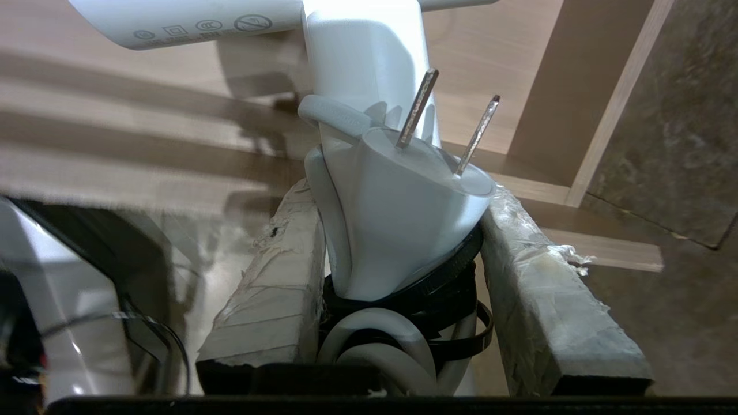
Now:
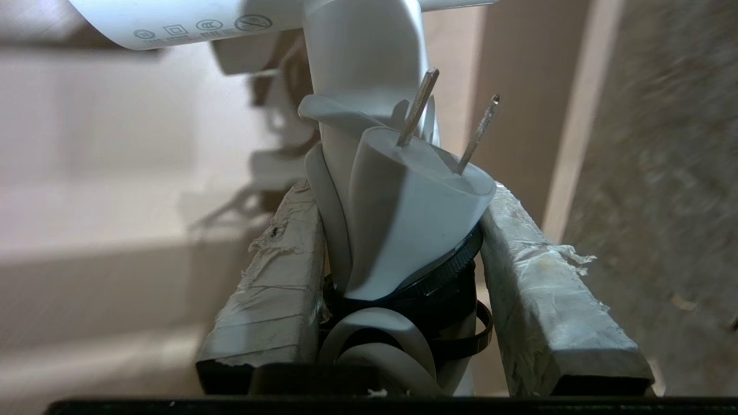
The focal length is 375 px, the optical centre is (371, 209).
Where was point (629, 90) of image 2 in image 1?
[664, 77]
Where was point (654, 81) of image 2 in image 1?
[685, 69]
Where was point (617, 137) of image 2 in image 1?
[647, 113]
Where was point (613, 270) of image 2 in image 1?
[627, 217]
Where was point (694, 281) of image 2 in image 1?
[691, 218]
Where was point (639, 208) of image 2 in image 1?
[656, 166]
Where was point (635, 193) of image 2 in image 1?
[654, 155]
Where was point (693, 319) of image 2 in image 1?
[686, 248]
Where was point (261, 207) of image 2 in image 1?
hidden
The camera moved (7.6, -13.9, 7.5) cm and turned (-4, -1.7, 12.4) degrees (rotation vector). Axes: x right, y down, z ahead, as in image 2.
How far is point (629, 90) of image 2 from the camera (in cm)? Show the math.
Same point in image 1: (664, 77)
Lens distortion: small
With the camera's turn undone = (664, 77) rotated by (4, 1.7, -12.4) degrees = (652, -22)
Disparity in y = -22 - 90 = -112 px
Pixels from centre = -22 - 209 = -231 px
Depth = (focal length × move down - pixels from centre × move ahead) / disparity = (375 × (-13.9) - (-231) × 7.5) / (-112) = (-5212.5 - (-1732.5)) / (-112) = -3480 / (-112) = 31.1 cm
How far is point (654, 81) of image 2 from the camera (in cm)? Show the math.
Same point in image 1: (685, 69)
Lens distortion: small
With the camera's turn undone = (685, 69) rotated by (4, 1.7, -12.4) degrees = (673, -36)
Disparity in y = -36 - 81 = -117 px
Pixels from centre = -36 - 209 = -245 px
Depth = (focal length × move down - pixels from centre × move ahead) / disparity = (375 × (-13.9) - (-245) × 7.5) / (-117) = (-5212.5 - (-1837.5)) / (-117) = -3375 / (-117) = 28.8 cm
